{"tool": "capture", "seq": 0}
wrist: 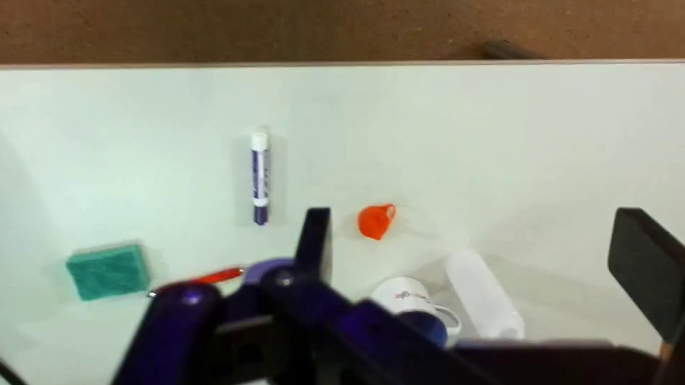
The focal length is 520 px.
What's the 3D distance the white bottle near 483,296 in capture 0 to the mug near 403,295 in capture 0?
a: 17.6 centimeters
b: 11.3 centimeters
b
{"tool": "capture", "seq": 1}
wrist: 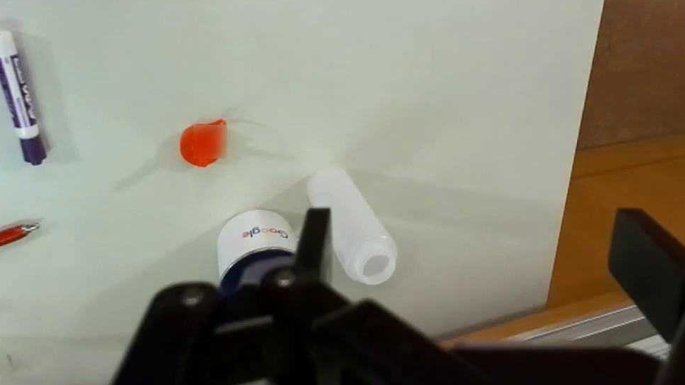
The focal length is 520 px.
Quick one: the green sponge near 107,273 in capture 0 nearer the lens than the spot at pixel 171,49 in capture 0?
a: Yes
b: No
a
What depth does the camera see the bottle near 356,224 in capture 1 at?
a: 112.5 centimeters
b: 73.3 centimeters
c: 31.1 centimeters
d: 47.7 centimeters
d
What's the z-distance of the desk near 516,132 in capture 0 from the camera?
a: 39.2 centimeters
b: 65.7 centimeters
b
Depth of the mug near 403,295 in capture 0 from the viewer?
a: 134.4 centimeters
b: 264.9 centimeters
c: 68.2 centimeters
c
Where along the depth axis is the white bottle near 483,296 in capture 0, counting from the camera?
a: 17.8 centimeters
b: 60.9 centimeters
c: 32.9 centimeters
b
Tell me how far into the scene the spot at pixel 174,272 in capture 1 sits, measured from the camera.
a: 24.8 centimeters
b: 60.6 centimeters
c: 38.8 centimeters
b
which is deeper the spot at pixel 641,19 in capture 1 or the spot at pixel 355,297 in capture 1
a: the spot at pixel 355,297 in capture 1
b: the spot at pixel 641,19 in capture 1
b
